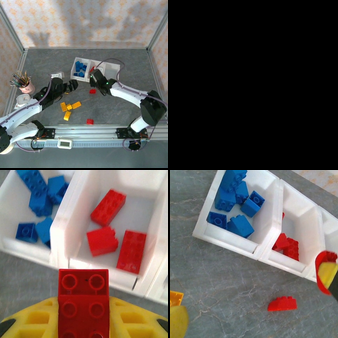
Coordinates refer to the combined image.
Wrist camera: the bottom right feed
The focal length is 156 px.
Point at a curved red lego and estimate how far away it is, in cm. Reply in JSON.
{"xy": [282, 303], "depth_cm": 27.9}
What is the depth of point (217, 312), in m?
0.243
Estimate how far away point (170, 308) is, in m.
0.086
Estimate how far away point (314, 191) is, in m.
0.586
